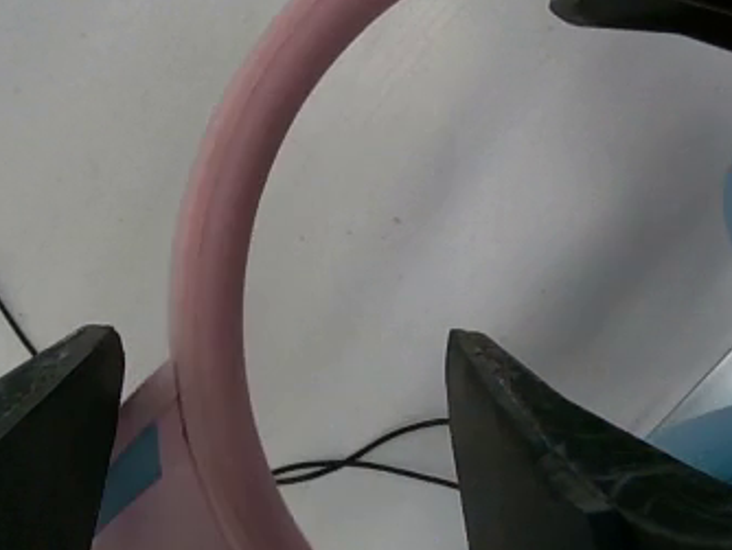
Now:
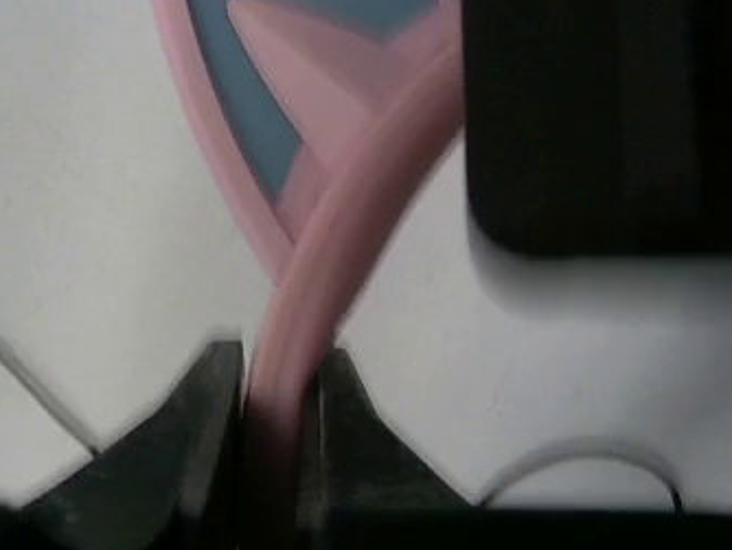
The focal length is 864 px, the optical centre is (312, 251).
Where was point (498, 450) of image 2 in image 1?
[431, 396]
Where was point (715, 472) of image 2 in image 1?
hidden
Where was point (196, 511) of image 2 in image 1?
on the gripper
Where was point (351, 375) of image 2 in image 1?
on the gripper
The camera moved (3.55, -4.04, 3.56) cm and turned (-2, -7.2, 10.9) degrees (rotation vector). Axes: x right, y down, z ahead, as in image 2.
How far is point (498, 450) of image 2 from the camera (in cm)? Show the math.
Same point in image 1: (431, 396)
Lens distortion: small
Corrected for the turn = (431, 396) rotated by (2, 7.2, -10.9) degrees = (566, 333)
Shift in y = 333 - 450 = -117 px
Pixels from centre = 333 - 251 = 82 px
Depth = (focal length * move down - pixels from centre * move ahead) / shift = (864 * (-4.04) - 82 * 3.56) / (-117) = (-3490.56 - 291.92) / (-117) = -3782.48 / (-117) = 32.3 cm
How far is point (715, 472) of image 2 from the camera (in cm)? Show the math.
Same point in image 1: hidden, so can't triangulate
Estimated depth ≈ 30.0 cm
